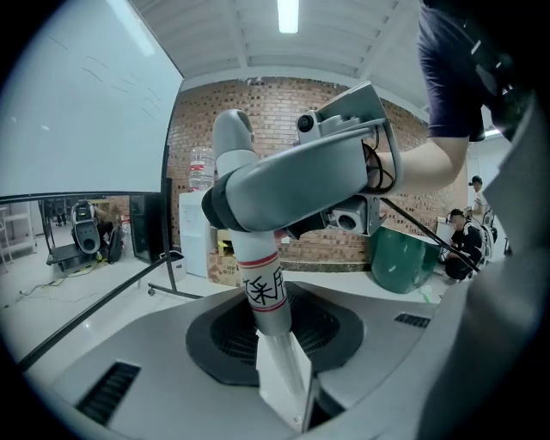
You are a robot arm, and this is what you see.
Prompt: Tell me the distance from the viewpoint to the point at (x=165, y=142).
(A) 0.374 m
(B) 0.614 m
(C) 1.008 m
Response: B

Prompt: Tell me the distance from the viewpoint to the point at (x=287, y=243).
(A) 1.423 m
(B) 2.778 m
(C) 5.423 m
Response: A

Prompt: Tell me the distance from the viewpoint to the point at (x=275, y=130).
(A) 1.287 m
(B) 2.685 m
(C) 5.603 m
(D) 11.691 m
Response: A

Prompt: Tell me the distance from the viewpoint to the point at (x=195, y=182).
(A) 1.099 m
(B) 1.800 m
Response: A

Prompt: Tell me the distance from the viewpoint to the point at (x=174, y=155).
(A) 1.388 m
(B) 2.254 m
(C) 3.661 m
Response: A

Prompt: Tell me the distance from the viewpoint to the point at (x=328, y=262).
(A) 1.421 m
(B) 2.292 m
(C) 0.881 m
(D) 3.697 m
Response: A

